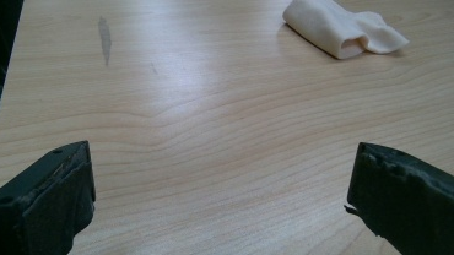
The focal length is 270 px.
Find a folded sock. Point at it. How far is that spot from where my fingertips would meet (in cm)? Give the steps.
Where the fingertips would meet: pixel (218, 162), depth ≈ 11.2 cm
Folded sock: pixel (341, 28), depth ≈ 22.9 cm
Ahead = object depth - fingertip depth = 22.9 - 11.2 = 11.7 cm
Right of the fingertips ≈ 11.9 cm
Down from the fingertips ≈ -10.9 cm
Total distance = √(ahead² + right² + down²) = √(11.7² + 11.9² + (-10.9)²) = 19.9 cm
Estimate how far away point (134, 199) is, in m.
0.126
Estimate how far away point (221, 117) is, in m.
0.171
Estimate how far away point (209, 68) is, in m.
0.209
